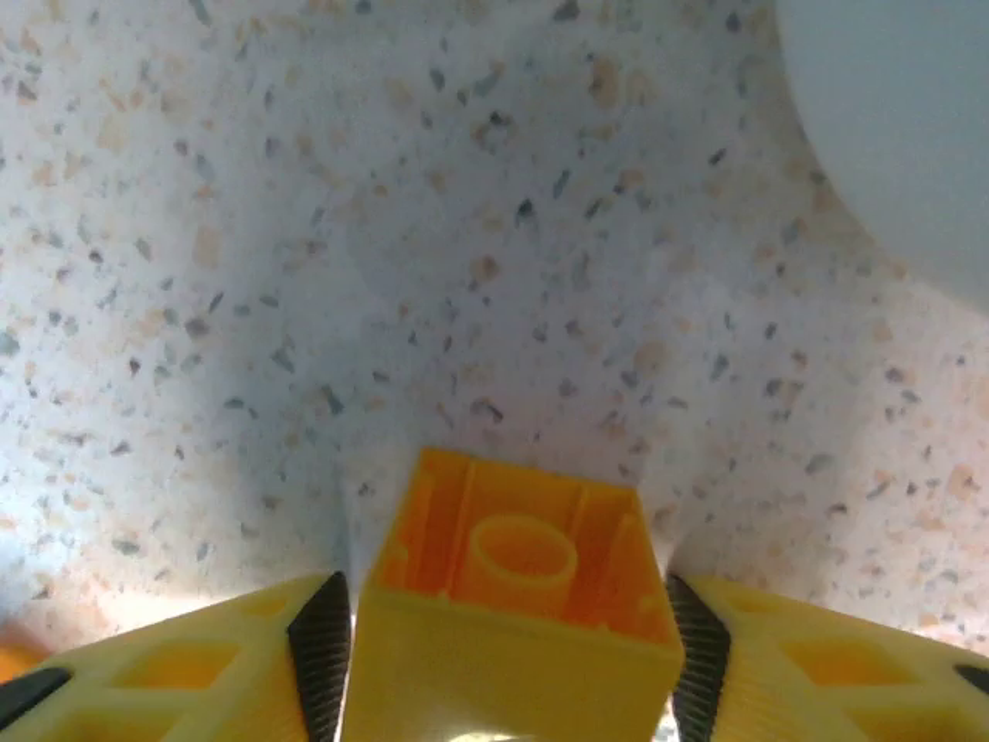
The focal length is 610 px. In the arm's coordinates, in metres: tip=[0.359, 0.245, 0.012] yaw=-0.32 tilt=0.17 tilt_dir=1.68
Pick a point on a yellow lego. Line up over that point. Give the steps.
Yellow lego: at (518, 558)
Spot straight below the gripper: (505, 601)
Offset right in the image ~ 0.003 m
Offset up in the image ~ 0.017 m
Image right, in the arm's axes = (cos(yaw), sin(yaw)) = (cos(-0.32), sin(-0.32)) = (0.949, -0.315)
Image up, in the arm's axes = (-sin(yaw), cos(yaw)) = (0.315, 0.949)
Move = offset right * image right + offset up * image up = 0.003 * (0.949, -0.315) + 0.017 * (0.315, 0.949) = (0.008, 0.015) m
Goal = tip + move = (0.359, 0.245) + (0.008, 0.015) = (0.367, 0.260) m
Distance to move = sqrt(0.008**2 + 0.015**2) = 0.017 m
Already lined up (within 0.02 m)? 0.017 < 0.02, so yes
